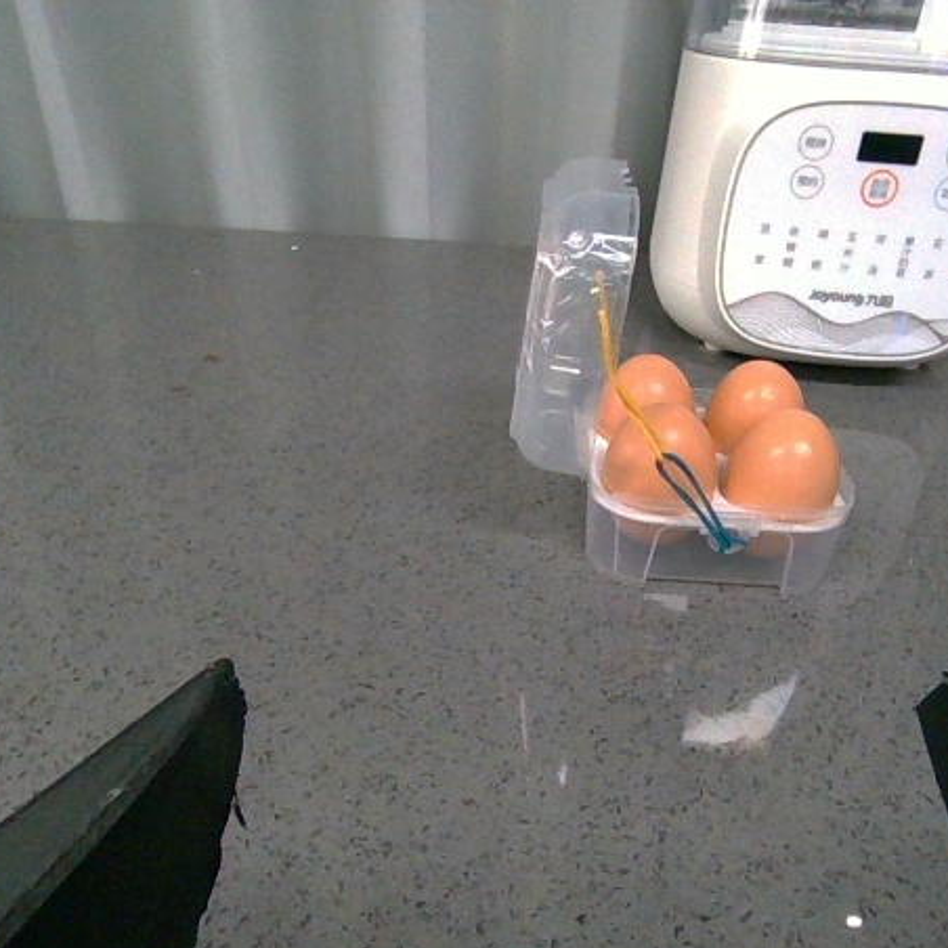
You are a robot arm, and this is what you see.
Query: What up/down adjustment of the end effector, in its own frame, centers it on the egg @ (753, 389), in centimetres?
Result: down: 5.4 centimetres
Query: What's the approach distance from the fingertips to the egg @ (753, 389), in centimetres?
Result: ~24.0 centimetres
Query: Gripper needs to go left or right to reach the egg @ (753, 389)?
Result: right
